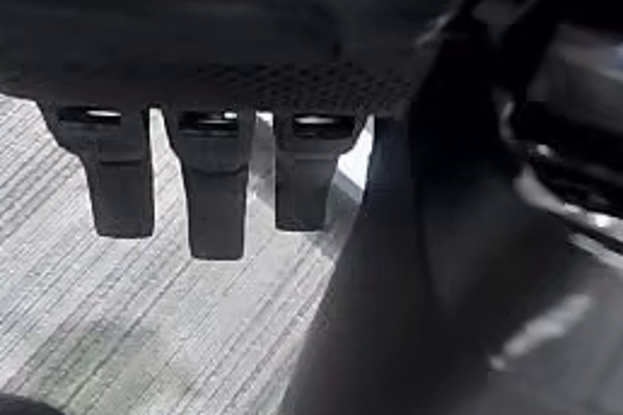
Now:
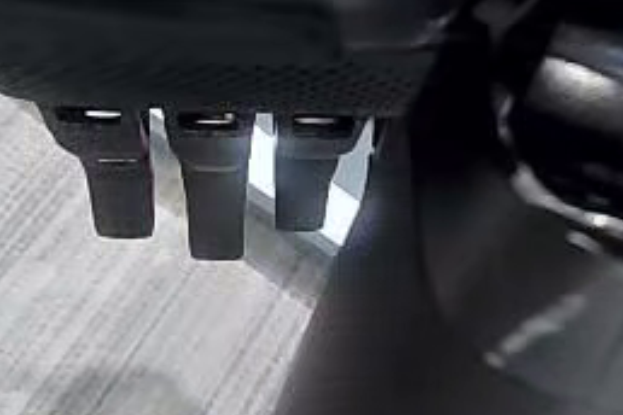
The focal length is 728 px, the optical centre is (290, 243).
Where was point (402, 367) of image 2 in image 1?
on the gripper
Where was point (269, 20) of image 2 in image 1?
on the gripper
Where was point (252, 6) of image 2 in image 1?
on the gripper
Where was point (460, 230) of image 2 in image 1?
on the gripper
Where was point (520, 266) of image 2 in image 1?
on the gripper
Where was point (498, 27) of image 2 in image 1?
on the gripper
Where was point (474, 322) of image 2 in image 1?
on the gripper
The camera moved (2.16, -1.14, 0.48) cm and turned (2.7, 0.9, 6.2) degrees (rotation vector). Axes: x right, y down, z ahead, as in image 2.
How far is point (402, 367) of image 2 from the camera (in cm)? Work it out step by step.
In image 1: it moves with the camera, so can't triangulate
Depth by eye ≈ 6.9 cm
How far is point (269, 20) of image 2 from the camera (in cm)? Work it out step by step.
In image 1: it moves with the camera, so can't triangulate
Depth by eye ≈ 6.4 cm
